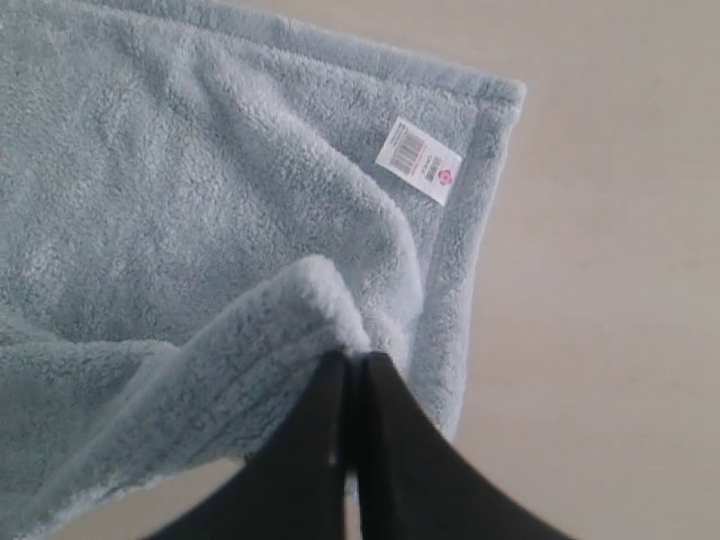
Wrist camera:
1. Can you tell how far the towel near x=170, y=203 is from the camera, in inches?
About 11.8 in
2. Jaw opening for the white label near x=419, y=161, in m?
About 0.030 m
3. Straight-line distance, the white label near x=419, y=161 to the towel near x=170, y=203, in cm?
About 14.0 cm
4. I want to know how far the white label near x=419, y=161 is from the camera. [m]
About 0.318 m
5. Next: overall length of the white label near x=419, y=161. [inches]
About 1.8 in
